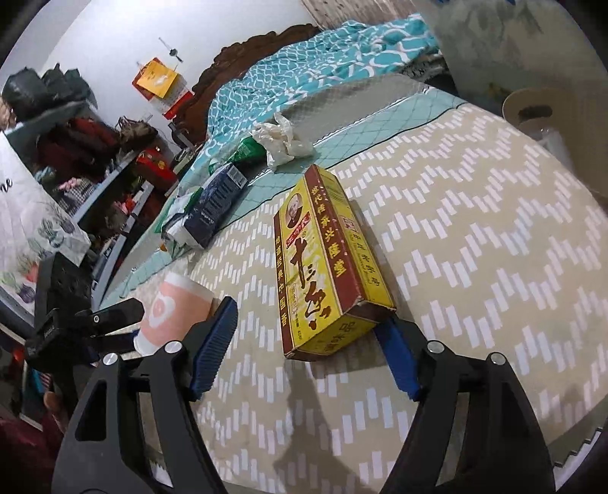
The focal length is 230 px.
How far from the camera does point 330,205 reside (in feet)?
0.433

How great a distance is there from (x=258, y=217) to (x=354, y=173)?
0.116 meters

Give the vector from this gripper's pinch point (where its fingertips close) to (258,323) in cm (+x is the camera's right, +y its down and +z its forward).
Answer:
(-3.5, 2.2, 3.7)

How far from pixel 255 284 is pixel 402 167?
0.528ft

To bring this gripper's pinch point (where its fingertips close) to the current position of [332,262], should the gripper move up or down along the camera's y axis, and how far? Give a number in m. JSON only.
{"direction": "up", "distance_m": 0.029}

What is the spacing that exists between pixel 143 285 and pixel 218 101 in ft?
6.214

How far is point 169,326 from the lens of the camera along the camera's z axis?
162 mm

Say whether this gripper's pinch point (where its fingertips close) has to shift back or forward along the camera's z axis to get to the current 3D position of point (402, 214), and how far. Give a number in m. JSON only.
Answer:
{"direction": "forward", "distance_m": 0.024}

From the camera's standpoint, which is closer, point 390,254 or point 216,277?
point 390,254

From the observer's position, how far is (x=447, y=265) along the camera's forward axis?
0.114 meters

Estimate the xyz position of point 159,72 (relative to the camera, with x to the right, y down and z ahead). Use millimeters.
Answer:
(-1436, -1716, 1515)

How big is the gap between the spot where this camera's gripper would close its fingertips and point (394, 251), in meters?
0.066

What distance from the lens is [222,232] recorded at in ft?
0.966

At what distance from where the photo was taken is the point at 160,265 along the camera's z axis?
14.69 inches

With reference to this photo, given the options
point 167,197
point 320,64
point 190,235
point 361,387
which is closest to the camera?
point 361,387

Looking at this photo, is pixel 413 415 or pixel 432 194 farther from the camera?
pixel 432 194

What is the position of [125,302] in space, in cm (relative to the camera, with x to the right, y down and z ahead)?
(-13.3, 4.2, 13.5)

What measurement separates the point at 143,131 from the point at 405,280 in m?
2.505

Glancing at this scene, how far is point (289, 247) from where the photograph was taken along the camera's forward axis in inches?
5.75

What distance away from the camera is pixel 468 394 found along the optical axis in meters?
0.071

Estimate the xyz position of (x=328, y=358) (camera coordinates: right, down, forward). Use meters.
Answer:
(0.014, 0.064, 0.123)

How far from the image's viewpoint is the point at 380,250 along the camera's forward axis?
0.482ft

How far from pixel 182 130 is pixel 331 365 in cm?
255.1

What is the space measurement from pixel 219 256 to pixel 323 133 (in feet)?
0.741

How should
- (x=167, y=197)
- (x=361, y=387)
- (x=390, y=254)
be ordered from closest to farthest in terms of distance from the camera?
(x=361, y=387) < (x=390, y=254) < (x=167, y=197)

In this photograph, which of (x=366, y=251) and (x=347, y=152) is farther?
(x=347, y=152)

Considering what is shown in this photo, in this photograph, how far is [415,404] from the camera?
8.2 centimetres
